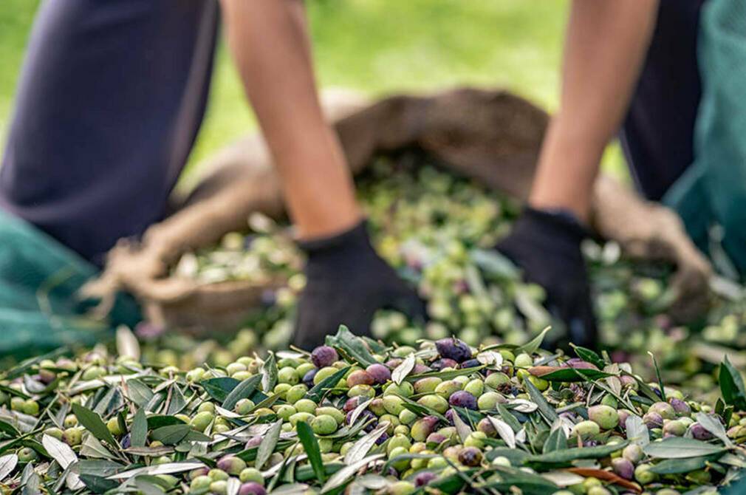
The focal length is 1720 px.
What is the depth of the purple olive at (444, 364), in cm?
130.9
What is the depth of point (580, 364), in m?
1.304
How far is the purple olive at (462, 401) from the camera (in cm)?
125.0
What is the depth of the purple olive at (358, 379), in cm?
128.9
